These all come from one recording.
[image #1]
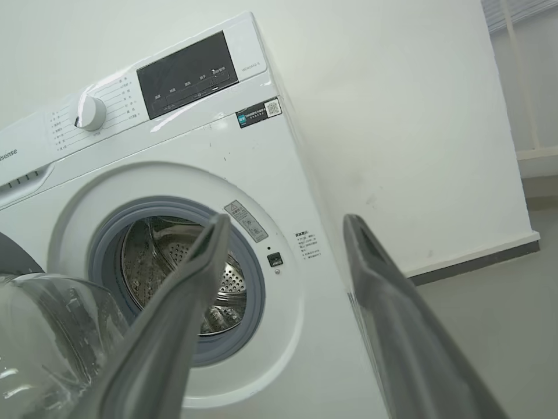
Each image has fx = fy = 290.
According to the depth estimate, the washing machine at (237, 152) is 0.432 meters from the camera.
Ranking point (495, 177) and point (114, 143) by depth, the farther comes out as point (495, 177).
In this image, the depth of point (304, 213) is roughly 0.443 meters.
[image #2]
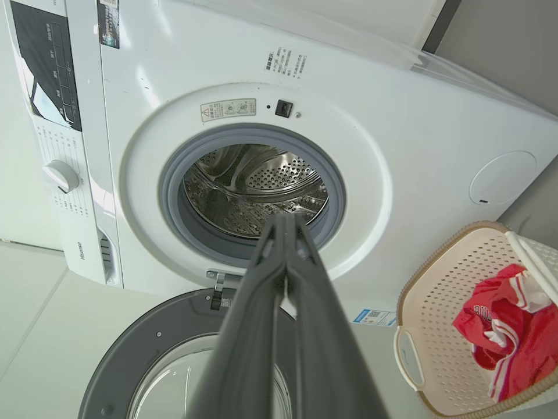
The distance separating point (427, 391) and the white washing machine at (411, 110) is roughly 0.465 meters.
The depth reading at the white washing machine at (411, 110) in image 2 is 0.395 meters.
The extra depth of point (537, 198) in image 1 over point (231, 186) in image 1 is 0.809 meters.
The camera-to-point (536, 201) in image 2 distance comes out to 0.500 meters.
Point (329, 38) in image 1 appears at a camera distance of 0.912 meters.
